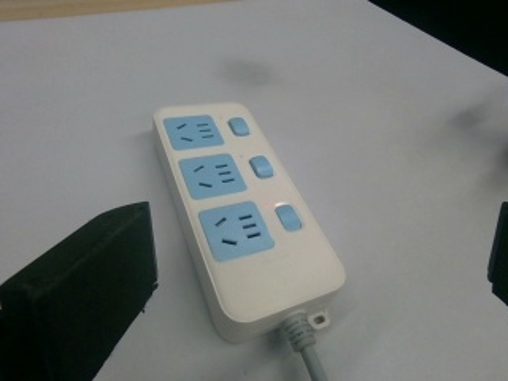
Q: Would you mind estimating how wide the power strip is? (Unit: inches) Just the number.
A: 2.8
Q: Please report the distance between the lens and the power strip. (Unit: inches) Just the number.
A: 7.0
